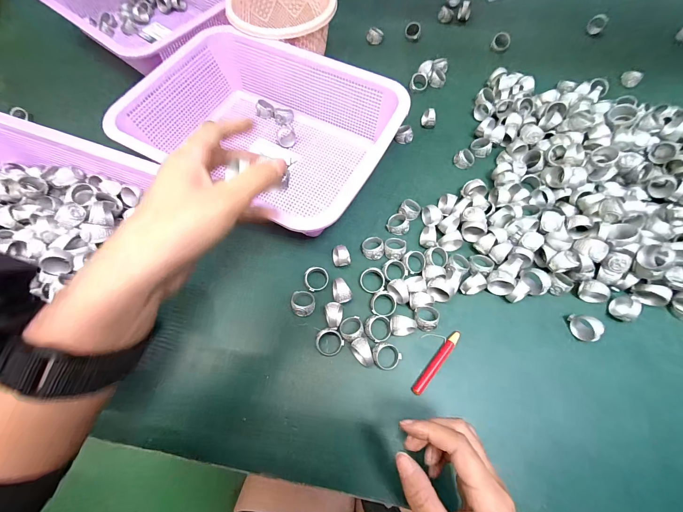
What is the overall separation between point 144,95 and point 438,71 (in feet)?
1.32

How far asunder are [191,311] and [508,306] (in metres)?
0.34

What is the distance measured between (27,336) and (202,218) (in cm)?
9.5

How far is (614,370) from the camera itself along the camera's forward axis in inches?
11.62

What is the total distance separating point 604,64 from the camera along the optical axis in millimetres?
472

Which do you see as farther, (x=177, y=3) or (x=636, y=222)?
(x=177, y=3)

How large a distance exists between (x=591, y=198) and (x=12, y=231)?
2.035ft

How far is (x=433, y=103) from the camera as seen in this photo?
44.7 centimetres

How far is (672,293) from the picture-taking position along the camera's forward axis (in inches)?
11.92

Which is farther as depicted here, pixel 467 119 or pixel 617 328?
pixel 467 119

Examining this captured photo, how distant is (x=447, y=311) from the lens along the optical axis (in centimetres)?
32.2

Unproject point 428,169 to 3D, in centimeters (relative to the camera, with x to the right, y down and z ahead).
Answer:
(11.6, -11.5, 40.7)

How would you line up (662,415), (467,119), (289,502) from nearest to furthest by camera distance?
1. (662,415)
2. (289,502)
3. (467,119)

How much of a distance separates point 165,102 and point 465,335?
462 mm

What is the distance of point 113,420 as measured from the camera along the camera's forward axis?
270 millimetres

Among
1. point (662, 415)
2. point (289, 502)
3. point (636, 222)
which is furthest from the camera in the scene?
point (289, 502)

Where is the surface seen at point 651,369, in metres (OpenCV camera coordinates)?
(0.297, 0.109, 0.291)

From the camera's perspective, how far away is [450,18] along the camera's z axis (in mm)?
518

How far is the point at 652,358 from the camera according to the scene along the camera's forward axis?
0.971ft

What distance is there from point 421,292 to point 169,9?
660 millimetres

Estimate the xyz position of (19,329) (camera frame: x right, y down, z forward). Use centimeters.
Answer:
(-15.1, 3.4, 14.2)

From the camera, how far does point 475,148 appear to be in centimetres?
40.6

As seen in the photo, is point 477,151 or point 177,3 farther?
point 177,3
